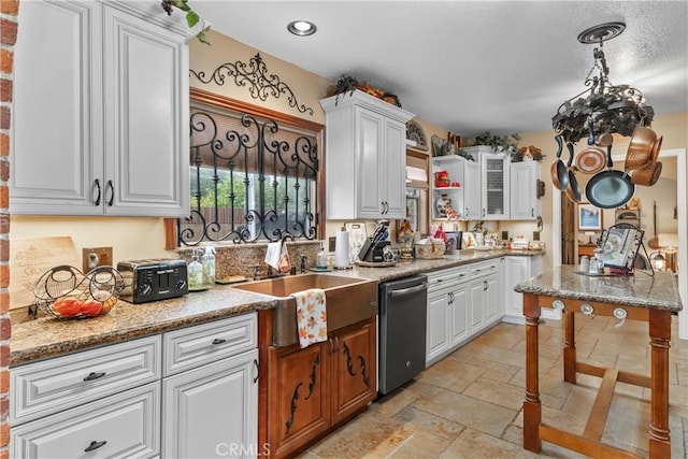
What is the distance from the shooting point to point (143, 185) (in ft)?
5.81

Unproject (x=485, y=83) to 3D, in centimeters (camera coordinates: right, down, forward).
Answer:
(128, -133, 336)

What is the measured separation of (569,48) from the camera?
269cm

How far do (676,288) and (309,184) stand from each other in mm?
2570

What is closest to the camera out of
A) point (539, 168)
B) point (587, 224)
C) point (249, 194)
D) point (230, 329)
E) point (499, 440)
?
point (230, 329)

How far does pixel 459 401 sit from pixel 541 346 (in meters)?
1.72

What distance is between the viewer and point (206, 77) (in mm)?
2383

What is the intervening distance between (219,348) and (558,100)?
3981mm

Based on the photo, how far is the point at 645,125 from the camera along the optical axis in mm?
2318

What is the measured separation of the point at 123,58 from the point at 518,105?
3.78 metres

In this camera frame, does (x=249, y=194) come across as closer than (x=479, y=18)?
No

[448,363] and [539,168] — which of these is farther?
[539,168]

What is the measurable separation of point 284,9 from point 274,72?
2.15ft

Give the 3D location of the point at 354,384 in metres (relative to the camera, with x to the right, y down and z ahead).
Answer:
(0.07, 1.00, 2.39)

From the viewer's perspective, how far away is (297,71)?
2.97 meters

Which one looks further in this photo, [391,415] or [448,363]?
[448,363]

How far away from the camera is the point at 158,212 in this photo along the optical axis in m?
1.84

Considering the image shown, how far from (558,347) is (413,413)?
2194mm

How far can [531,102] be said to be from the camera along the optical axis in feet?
12.8

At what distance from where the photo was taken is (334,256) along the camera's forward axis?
10.5 feet

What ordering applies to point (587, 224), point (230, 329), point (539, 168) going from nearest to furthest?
point (230, 329), point (539, 168), point (587, 224)

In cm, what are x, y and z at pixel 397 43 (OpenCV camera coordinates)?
(38, -131, 260)

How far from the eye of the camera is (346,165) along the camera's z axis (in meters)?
3.08
